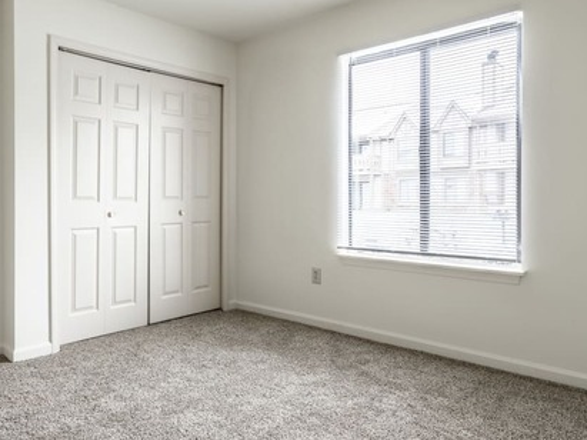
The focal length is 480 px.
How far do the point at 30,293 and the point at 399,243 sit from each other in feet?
8.13

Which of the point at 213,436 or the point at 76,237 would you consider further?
the point at 76,237

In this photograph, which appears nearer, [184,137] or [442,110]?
[442,110]

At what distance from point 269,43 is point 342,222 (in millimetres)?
1668

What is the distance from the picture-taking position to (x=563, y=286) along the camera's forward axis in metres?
2.77

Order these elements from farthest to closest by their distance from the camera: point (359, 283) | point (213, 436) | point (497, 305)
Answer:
point (359, 283), point (497, 305), point (213, 436)

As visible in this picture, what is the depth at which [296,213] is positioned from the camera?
3.93 metres

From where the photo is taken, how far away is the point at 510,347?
296 centimetres

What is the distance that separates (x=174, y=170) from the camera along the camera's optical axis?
3.89m

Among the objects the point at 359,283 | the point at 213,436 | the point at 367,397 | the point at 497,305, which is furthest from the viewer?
the point at 359,283

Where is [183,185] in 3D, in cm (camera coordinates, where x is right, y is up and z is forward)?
(-94, 30, 397)

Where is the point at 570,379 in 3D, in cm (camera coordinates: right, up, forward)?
(145, -83, 276)

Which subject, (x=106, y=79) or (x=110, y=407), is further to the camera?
(x=106, y=79)

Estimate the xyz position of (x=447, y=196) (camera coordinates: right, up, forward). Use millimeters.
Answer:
(978, 158, 3200)

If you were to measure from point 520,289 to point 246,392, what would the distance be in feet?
5.42

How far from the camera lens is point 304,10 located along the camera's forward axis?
3.62m

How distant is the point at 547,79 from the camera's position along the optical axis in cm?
276

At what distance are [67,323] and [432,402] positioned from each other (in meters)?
2.34

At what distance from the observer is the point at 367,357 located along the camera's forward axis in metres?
3.13

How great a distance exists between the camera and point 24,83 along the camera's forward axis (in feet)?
9.30

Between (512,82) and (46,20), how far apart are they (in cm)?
293

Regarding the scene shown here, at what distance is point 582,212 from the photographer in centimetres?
270

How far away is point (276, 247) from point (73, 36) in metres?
2.25
